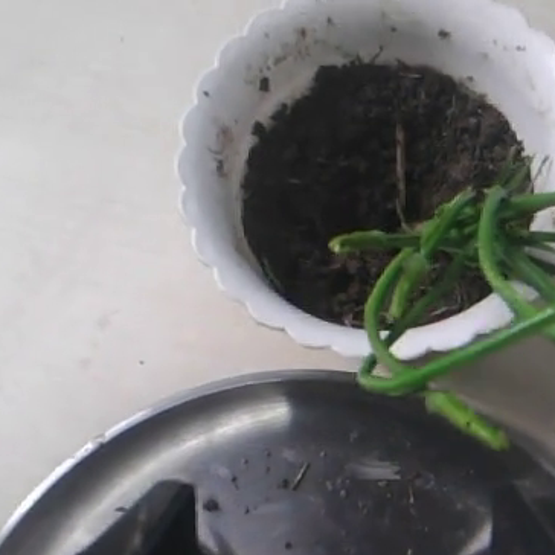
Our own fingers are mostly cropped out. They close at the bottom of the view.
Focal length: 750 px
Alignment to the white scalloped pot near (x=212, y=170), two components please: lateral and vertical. It needs 38 mm to the left and 41 mm up.
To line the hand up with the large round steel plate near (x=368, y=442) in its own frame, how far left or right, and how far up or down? To line the gripper up with the large round steel plate near (x=368, y=442) in its own frame, it should move 9 mm to the right and 57 mm down.
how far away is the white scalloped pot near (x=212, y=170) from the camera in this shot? Around 218 mm.
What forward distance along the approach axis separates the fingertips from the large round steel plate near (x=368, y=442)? 134 mm.
